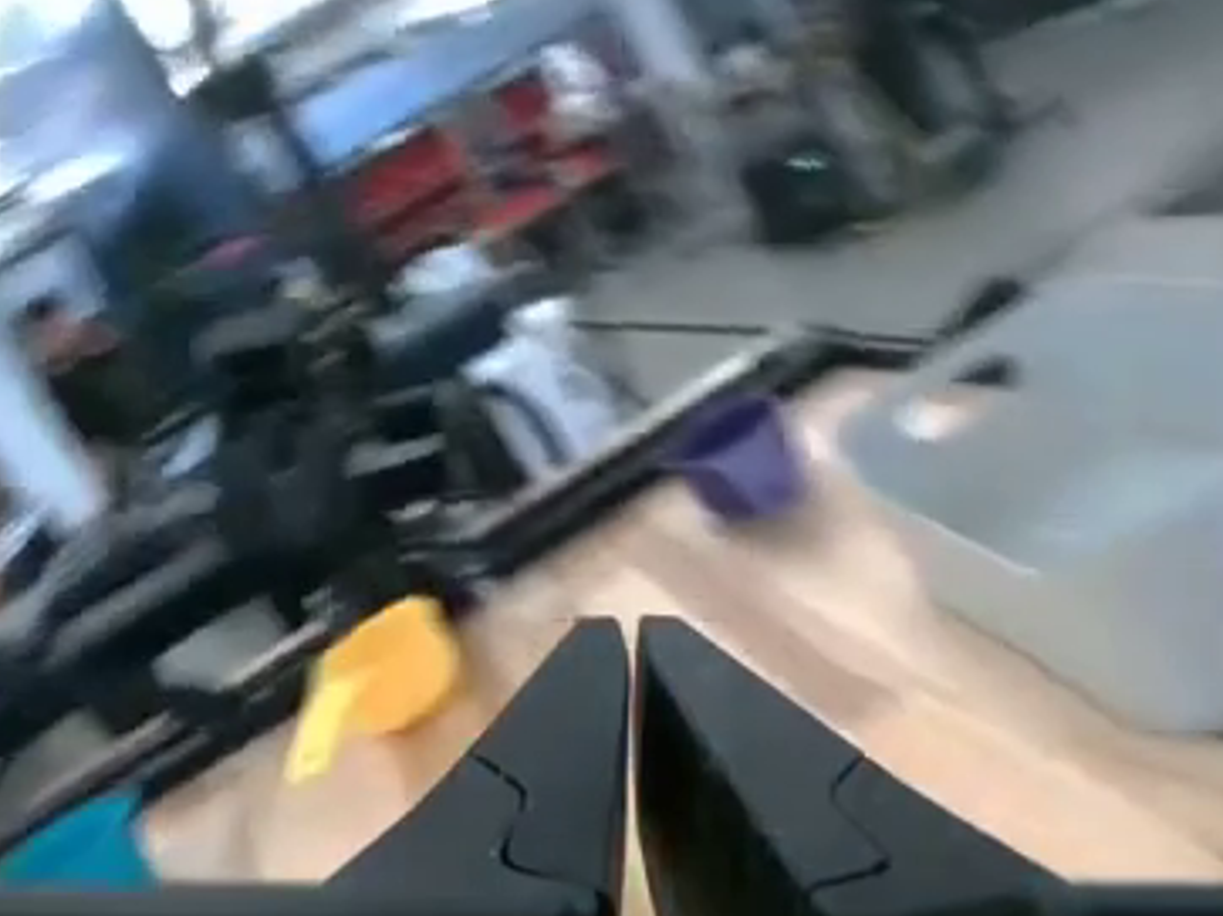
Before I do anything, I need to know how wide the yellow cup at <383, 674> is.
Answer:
Approximately 0.058m
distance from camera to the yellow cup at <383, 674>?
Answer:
Approximately 0.627m
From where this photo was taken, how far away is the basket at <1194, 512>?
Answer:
Approximately 0.299m
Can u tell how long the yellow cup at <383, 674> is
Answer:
Approximately 0.098m
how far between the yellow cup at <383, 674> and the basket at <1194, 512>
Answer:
Approximately 0.435m
